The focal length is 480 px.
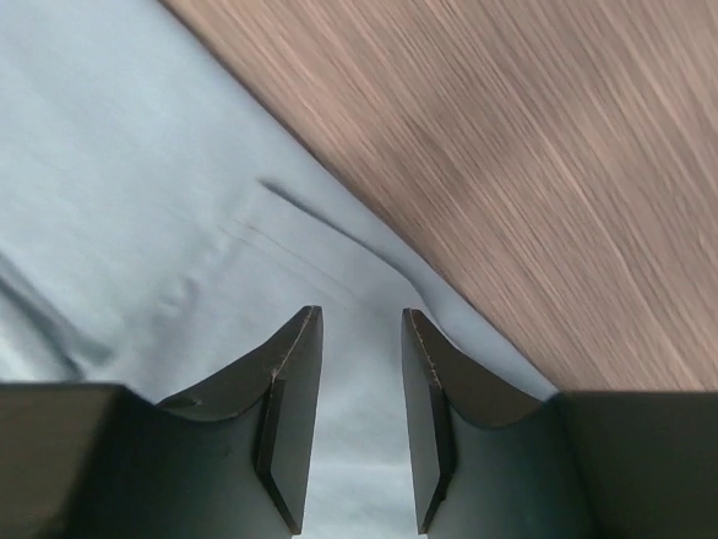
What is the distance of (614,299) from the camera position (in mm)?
198

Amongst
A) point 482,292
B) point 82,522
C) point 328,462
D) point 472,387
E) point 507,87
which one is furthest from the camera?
point 328,462

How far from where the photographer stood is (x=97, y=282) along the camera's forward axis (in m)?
0.189

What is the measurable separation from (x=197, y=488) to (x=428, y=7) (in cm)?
16.9

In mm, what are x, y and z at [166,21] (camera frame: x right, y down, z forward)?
(-68, -87, 166)

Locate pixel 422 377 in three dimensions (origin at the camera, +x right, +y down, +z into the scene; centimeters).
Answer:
(1.2, 2.1, 9.3)

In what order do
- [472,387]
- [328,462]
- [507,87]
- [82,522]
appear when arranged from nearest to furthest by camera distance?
[82,522] < [472,387] < [507,87] < [328,462]

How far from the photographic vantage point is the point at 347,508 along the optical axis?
22.4 cm

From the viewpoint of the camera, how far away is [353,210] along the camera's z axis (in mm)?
185

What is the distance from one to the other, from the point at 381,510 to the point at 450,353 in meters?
0.154

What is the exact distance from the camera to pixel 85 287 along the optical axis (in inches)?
7.46

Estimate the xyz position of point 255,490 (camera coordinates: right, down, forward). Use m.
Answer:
(-0.014, 0.030, 0.067)

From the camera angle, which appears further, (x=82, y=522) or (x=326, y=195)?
(x=326, y=195)

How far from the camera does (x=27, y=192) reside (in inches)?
7.11

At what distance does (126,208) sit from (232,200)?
4.0cm

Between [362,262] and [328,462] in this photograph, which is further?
[328,462]

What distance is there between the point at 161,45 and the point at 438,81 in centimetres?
10.0

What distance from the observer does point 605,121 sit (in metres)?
0.178

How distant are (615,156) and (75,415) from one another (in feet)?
0.648

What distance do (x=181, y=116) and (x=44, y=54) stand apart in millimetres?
51

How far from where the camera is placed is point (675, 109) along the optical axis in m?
0.177

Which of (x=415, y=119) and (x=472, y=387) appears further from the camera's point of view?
(x=415, y=119)

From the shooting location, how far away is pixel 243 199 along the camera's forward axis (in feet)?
0.599
